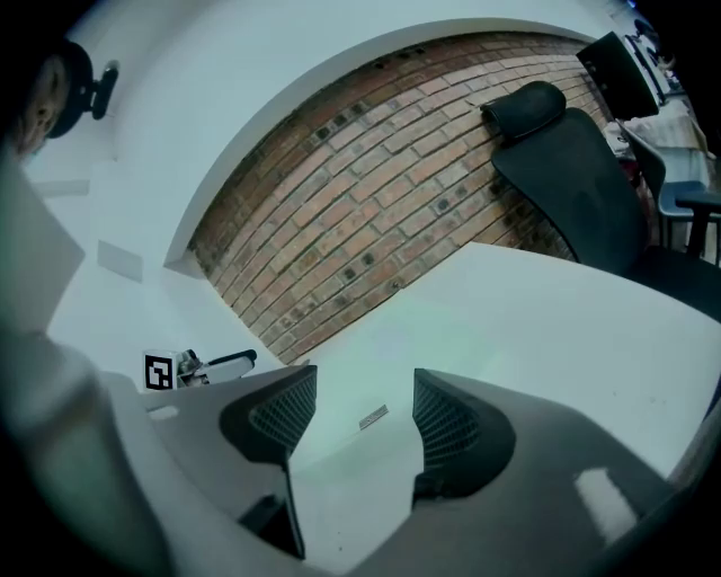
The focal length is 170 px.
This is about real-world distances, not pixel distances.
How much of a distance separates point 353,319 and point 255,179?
0.60 m

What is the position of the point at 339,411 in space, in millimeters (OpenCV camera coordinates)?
(-49, 251, 290)

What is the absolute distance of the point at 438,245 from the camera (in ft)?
1.64

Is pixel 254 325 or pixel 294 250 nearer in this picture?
pixel 294 250

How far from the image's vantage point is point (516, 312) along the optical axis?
204 millimetres

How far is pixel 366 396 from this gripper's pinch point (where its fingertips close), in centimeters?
23.4

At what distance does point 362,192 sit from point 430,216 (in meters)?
0.22

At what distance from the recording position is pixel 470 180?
43.3 cm

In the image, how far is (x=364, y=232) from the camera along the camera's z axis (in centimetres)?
50.7

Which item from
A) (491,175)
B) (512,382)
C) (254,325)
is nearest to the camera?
(512,382)

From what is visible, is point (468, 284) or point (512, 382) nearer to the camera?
point (512, 382)

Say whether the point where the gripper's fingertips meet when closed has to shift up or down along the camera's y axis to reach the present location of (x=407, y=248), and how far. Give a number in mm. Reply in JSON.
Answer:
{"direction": "up", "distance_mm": 167}

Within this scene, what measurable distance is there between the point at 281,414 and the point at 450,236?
568 millimetres

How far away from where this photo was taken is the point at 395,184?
1.505ft

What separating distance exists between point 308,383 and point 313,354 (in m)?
0.57

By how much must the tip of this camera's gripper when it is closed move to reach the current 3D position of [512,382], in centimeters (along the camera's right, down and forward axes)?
(17.2, 5.6, 3.3)

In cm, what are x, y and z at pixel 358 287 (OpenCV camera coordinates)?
(-1.8, 0.9, 55.8)

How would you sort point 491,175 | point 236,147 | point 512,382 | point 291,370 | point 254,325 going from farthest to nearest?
point 254,325, point 491,175, point 236,147, point 512,382, point 291,370

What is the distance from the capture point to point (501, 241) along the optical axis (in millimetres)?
476

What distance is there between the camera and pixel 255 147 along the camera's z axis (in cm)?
42.9

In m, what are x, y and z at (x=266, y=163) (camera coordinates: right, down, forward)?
(-0.326, -0.405, 0.451)

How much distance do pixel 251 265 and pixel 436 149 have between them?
28.96 inches

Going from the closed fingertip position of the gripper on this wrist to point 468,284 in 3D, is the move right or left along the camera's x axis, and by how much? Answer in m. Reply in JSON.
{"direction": "right", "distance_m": 0.237}

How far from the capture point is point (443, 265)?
496 mm

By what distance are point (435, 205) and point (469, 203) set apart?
0.12 m

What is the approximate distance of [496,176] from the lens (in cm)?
41.6
